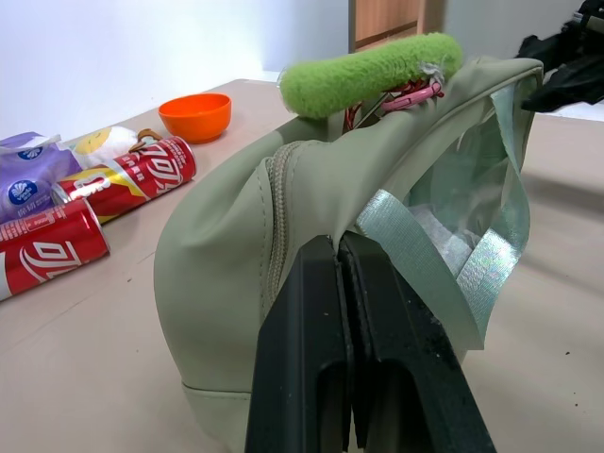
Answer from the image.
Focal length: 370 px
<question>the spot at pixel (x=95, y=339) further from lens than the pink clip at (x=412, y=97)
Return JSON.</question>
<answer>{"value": true}</answer>
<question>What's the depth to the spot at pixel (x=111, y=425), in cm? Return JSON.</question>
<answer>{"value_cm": 21.1}</answer>
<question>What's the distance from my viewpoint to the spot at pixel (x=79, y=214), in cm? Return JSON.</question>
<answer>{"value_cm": 32.1}</answer>
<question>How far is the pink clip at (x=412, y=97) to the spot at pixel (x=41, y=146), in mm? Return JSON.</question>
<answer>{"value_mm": 395}</answer>
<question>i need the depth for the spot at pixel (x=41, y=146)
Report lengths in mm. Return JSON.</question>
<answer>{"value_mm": 381}</answer>
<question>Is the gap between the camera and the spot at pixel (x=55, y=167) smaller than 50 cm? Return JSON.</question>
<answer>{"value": true}</answer>
